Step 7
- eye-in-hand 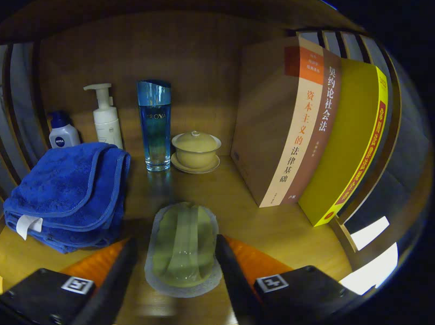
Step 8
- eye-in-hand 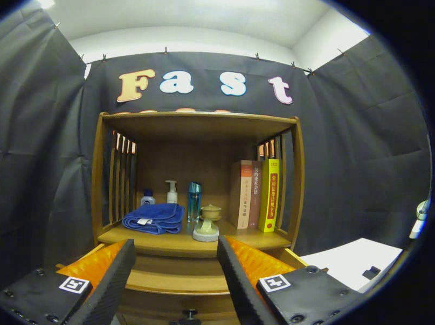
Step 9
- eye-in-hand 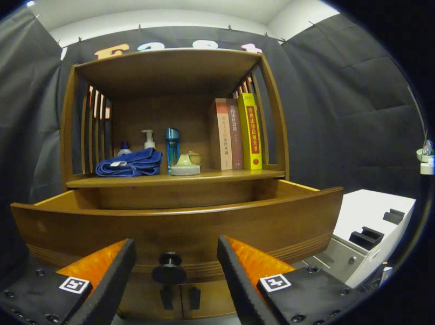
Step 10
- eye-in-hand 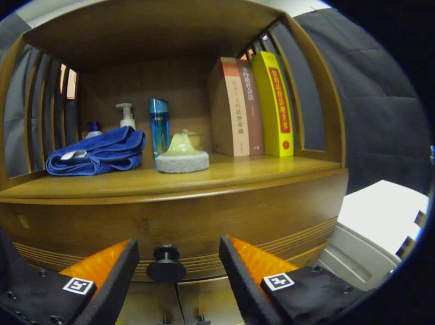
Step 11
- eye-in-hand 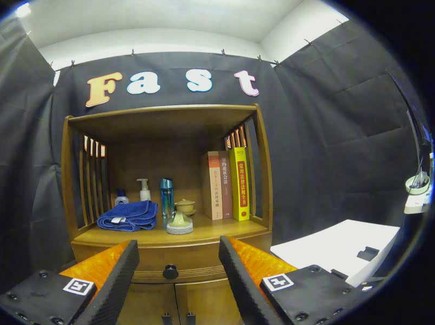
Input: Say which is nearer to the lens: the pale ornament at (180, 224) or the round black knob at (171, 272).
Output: the round black knob
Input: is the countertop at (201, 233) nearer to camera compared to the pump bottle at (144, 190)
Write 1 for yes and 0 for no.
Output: 1
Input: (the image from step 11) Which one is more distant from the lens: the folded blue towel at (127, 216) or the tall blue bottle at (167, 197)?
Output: the tall blue bottle
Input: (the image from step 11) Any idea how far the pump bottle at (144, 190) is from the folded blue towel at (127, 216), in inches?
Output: 8.8in
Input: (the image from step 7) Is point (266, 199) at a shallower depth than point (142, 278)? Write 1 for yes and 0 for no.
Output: 0
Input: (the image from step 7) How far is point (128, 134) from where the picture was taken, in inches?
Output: 12.8in
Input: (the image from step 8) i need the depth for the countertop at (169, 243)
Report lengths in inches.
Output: 16.8in
